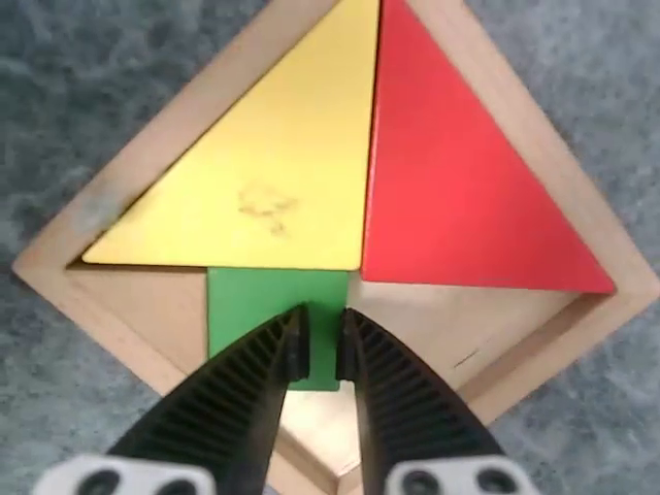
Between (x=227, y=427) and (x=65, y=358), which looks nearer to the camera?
(x=227, y=427)

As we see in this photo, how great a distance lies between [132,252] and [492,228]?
9.1 centimetres

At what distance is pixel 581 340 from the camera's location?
0.430ft

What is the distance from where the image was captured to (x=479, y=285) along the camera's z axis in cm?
12.2

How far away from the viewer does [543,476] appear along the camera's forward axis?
0.155 metres

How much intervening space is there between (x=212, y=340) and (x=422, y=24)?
94mm

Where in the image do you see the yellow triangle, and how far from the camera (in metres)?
[278,175], 0.114 metres

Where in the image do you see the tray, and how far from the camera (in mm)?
[113, 191], 115 mm

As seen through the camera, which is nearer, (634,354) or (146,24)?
(146,24)

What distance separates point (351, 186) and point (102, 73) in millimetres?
66

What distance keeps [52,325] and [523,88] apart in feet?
0.455

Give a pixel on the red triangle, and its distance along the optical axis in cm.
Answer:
[454, 196], 11.6 cm

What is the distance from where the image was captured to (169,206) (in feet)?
0.377

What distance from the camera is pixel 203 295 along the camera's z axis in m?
0.123

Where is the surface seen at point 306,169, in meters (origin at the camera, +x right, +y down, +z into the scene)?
(-0.004, -0.018, 0.114)

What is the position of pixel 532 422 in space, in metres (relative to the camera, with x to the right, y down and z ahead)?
(0.066, 0.057, 0.148)

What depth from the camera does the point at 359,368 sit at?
10.1cm

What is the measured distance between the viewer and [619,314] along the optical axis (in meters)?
0.129

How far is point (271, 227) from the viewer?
4.61 inches

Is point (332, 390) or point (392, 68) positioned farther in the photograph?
point (332, 390)
